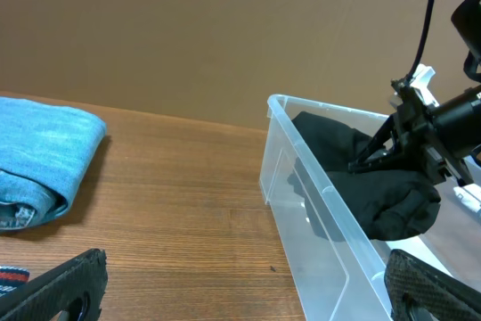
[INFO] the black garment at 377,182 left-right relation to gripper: Right
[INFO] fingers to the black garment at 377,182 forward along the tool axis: 159 millimetres
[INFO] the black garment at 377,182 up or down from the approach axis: Down
